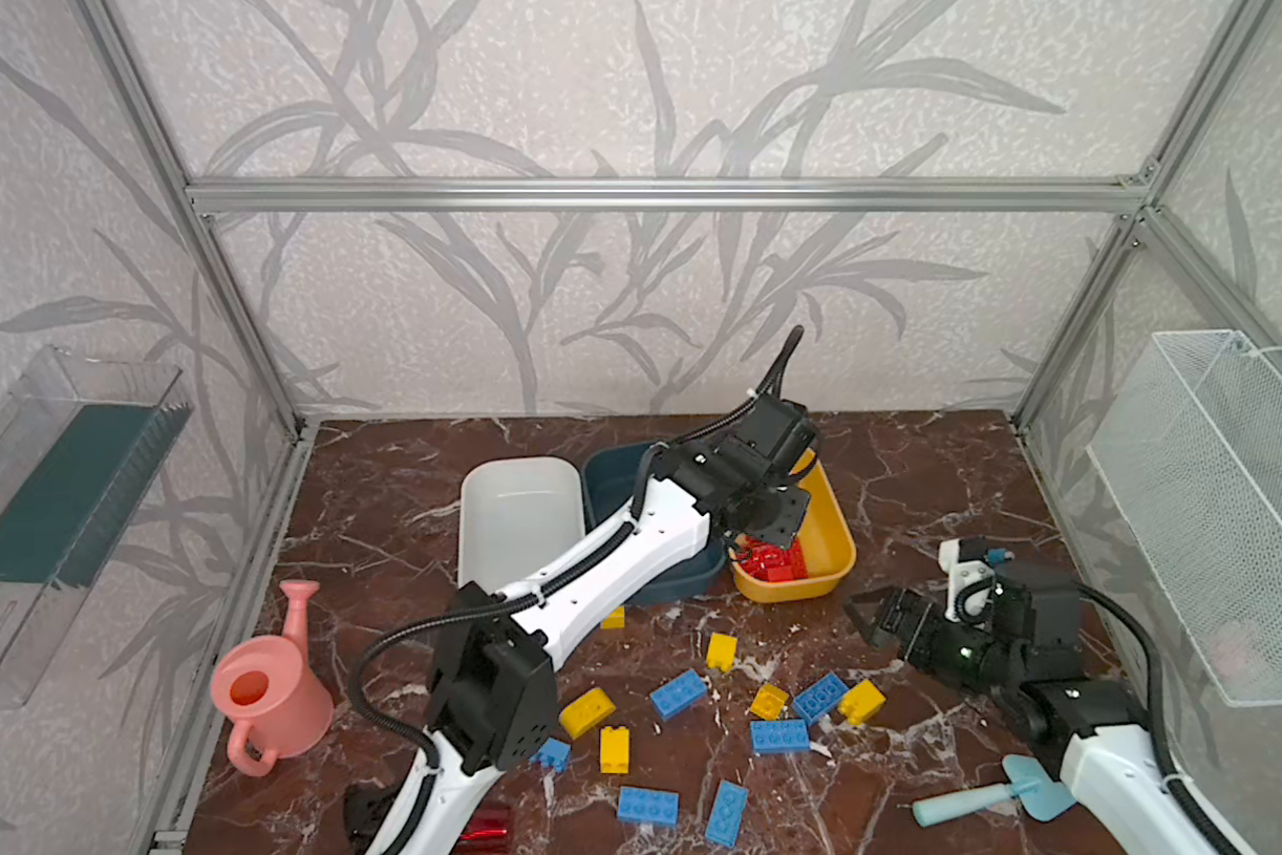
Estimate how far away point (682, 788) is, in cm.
86.7
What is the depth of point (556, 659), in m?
0.56
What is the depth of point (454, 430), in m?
1.22
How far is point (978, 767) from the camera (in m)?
0.88
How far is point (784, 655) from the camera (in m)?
0.97
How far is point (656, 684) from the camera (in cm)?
94.3
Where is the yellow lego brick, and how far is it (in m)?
(614, 745), 0.869 m
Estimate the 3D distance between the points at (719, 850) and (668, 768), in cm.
10.2
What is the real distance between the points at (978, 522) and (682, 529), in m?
0.66
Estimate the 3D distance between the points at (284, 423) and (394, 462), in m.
0.21
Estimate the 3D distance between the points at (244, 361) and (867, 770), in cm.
100.7
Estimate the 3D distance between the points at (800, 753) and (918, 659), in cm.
22.7
